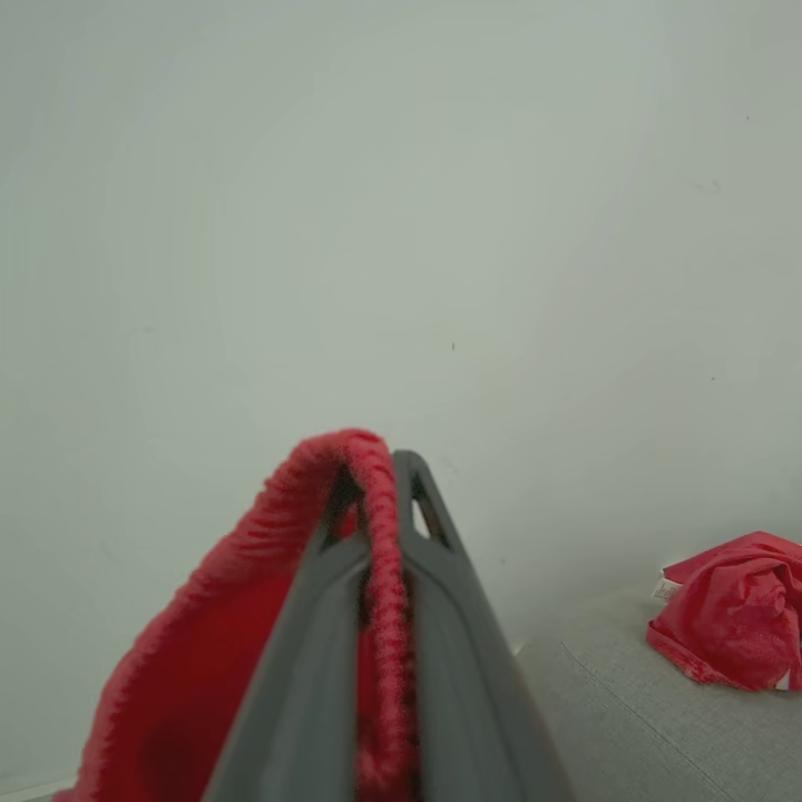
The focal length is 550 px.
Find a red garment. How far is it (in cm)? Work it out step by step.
Location: (768, 605)
Opposite edges: (796, 689), (800, 545)
Size in the image = √((800 − 796)² + (689 − 545)²) = 144 px
Actual size ≈ 12.9 cm
Distance from the camera = focal length × actual size ÷ size in the image = 550 × 12.9 ÷ 144 = 49.3 cm
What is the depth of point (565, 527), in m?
0.897
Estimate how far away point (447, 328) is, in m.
0.688
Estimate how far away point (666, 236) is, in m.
0.803
